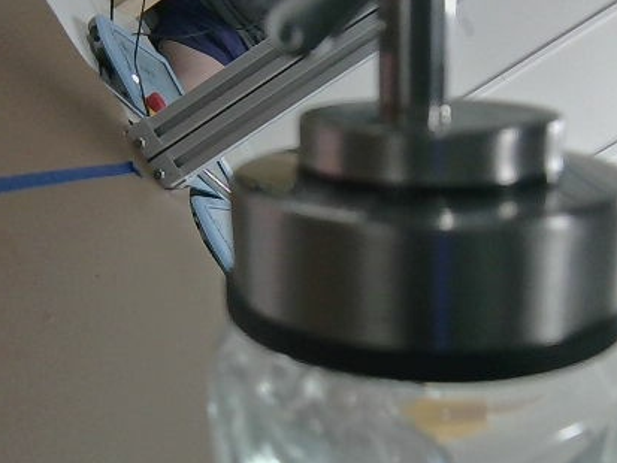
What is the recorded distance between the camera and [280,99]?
2.023ft

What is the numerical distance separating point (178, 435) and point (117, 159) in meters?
0.265

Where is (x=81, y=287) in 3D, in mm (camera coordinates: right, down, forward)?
(-141, 35, 438)

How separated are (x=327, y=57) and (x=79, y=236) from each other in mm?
266

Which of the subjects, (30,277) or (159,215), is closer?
(30,277)

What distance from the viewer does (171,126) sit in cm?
63.1

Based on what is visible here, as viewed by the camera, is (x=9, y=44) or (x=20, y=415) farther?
(x=9, y=44)

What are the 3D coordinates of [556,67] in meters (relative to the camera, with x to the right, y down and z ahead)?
(0.877, -0.579, 2.427)

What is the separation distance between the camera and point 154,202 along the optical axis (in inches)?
24.31

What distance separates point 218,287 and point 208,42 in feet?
3.344

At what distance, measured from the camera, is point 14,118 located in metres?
0.486

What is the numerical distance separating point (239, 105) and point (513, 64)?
2045mm

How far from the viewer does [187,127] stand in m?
0.628

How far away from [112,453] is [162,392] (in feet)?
0.271

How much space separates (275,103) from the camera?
0.617m

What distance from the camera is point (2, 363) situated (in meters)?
0.336

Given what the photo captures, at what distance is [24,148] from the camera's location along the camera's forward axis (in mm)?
475

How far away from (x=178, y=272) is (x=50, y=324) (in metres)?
0.198

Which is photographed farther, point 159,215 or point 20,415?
point 159,215

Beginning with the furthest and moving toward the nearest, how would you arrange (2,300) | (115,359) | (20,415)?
1. (115,359)
2. (2,300)
3. (20,415)

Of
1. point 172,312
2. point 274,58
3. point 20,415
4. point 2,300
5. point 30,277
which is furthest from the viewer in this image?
point 274,58

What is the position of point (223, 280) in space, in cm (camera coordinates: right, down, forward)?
(-8.1, 4.7, 66.5)

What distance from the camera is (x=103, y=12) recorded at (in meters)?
1.196
